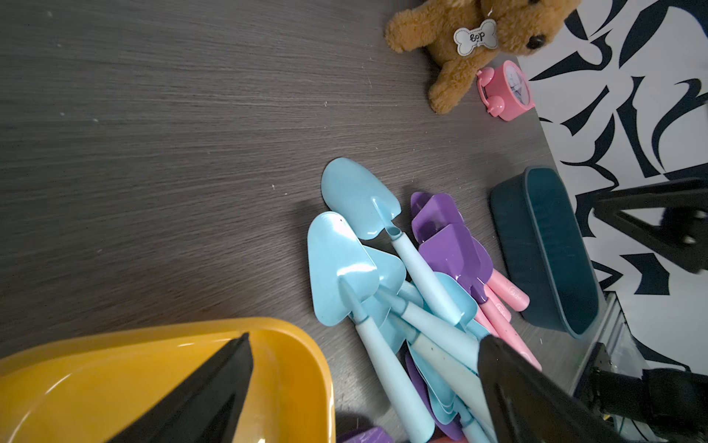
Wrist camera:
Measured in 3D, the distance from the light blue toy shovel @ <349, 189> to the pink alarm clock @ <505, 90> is 42.7cm.
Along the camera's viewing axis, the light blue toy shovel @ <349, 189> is 24.4cm out.
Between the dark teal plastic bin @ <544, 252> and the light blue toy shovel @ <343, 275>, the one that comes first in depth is the light blue toy shovel.
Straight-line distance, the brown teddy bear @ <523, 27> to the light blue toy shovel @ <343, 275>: 31.0cm.
